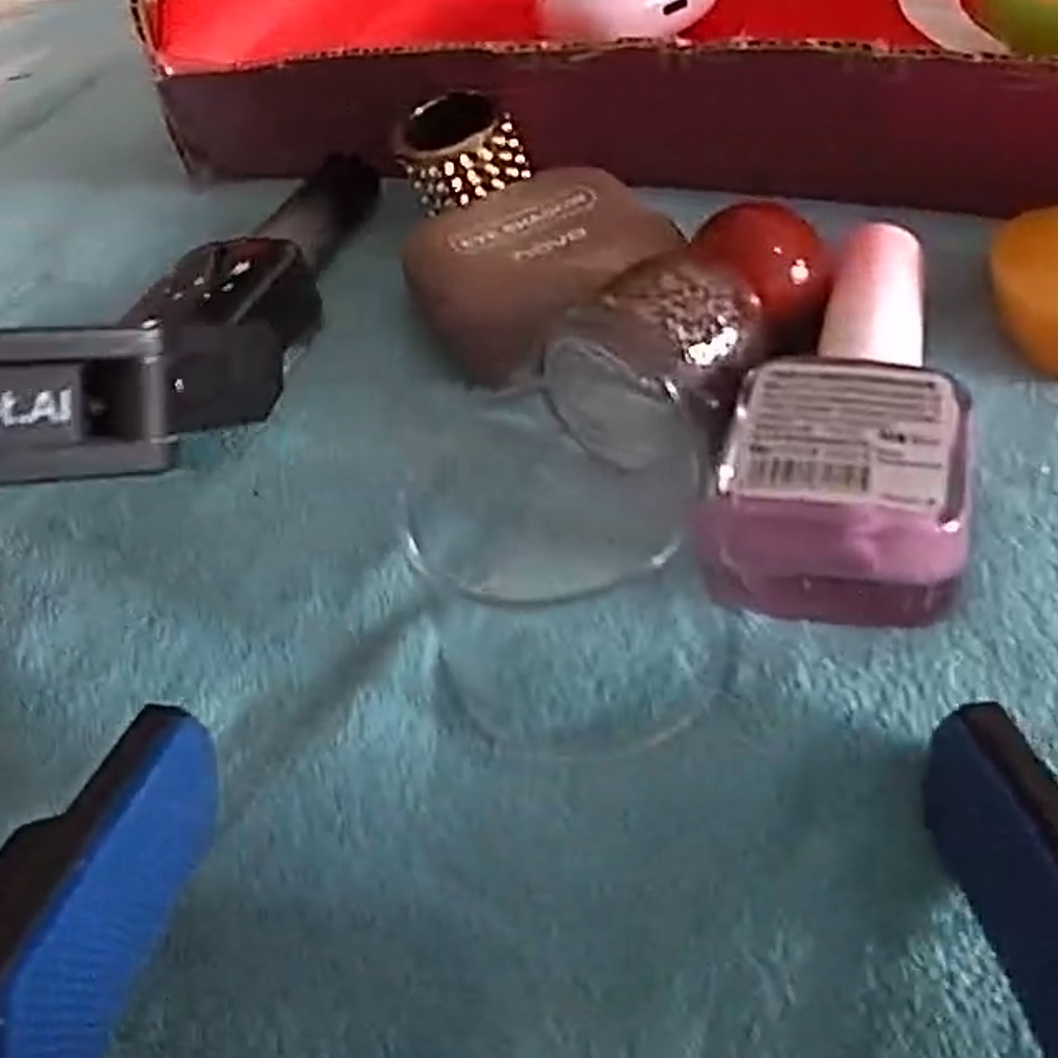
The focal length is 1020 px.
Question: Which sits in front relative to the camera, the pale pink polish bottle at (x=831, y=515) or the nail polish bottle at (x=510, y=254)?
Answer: pale pink polish bottle

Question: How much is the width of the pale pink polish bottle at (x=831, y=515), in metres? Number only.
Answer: 0.033

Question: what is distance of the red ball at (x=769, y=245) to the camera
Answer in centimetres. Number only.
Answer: 16.9

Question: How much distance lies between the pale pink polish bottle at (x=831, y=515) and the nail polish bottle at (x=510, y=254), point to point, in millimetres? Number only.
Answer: 88

